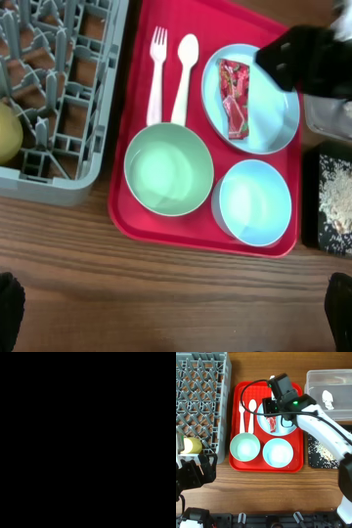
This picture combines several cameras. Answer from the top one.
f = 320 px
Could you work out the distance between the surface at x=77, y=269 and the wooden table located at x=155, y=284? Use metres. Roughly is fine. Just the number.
0.10
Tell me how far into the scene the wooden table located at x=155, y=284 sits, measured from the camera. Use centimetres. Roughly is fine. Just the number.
41
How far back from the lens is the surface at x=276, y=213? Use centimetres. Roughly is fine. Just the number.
47
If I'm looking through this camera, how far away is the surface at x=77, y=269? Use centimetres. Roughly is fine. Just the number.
38
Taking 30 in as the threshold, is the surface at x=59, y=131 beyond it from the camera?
no
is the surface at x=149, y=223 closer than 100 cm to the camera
yes
